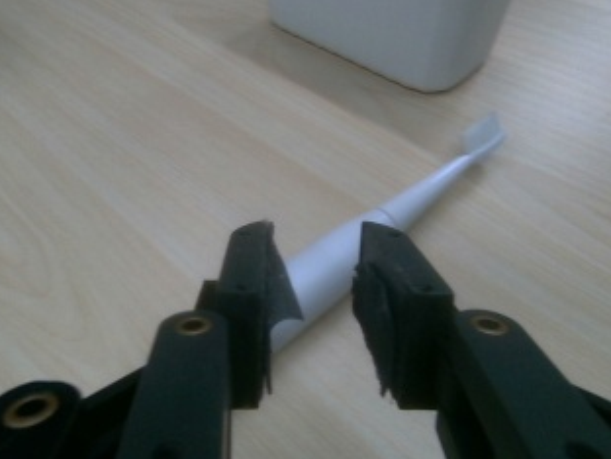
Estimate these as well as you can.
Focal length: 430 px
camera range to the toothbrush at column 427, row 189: 0.195 m
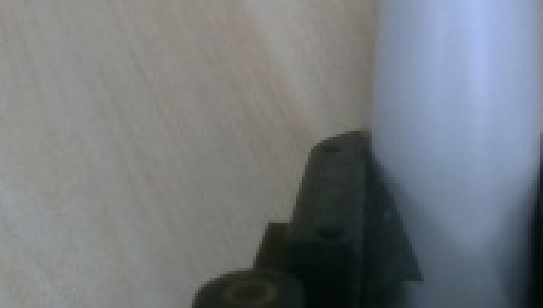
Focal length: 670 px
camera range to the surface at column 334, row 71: 0.120 m
